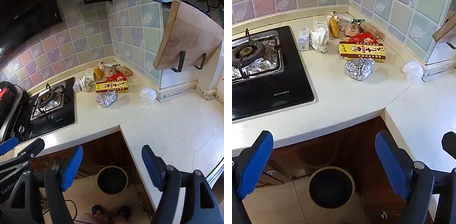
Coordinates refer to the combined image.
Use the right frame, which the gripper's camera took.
4 inches of clearance, enough for the crumpled foil ball at (359, 69)?
A: No B: Yes

B

checking depth order, the bin at (331, 187) or the white tissue wad at (320, 39) nearer the camera?
A: the bin B: the white tissue wad

B

Which would the camera see as farther away: the crumpled foil ball at (359, 69) or the red packet at (362, 38)?
A: the crumpled foil ball B: the red packet

B

I want to know how far the counter at (348, 93) is from the crumpled foil ball at (359, 69).
A: 4 inches B: 3 inches

B

What's the distance to the hob at (243, 73) from the camera position?
A: 14 inches B: 30 inches

A

